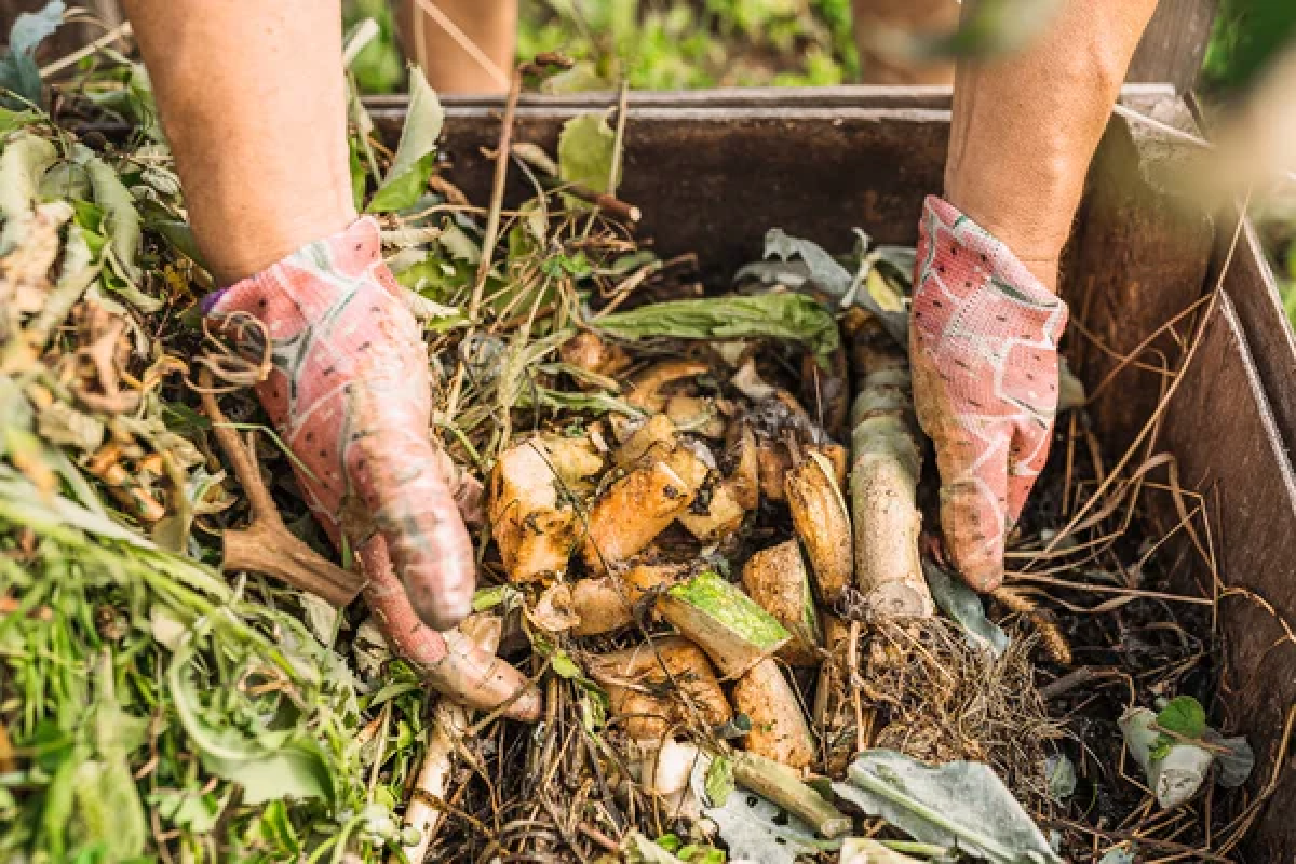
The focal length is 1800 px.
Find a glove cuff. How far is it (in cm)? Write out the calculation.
Position in the image: (303, 277)
Edges: (204, 314), (381, 240)
Span in the image = sqrt((381 - 204)^2 + (314 - 240)^2) = 192 px
True span: about 9.2 cm
Depth = focal length * true span / span in the image = 1800 * 9.2 / 192 = 86.2 cm
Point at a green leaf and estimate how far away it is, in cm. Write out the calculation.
Position in the image: (731, 320)
Edges: (592, 322), (834, 320)
Span in the image = sqrt((834 - 592)^2 + (322 - 320)^2) = 242 px
True span: about 14.4 cm
Depth = focal length * true span / span in the image = 1800 * 14.4 / 242 = 107.1 cm
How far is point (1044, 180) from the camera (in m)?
0.947
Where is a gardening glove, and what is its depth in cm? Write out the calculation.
Position in the image: (359, 409)
Edges: (294, 253), (446, 625)
Span in the image = sqrt((446 - 294)^2 + (625 - 253)^2) = 402 px
True span: about 19.0 cm
Depth = focal length * true span / span in the image = 1800 * 19.0 / 402 = 85.1 cm
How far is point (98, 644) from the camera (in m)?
0.797
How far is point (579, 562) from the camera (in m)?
0.958
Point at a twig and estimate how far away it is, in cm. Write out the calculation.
Position in the image: (489, 234)
Edges: (450, 420), (519, 70)
Span in the image = sqrt((519 - 450)^2 + (420 - 70)^2) = 357 px
True span: about 21.6 cm
Depth = focal length * true span / span in the image = 1800 * 21.6 / 357 = 108.9 cm
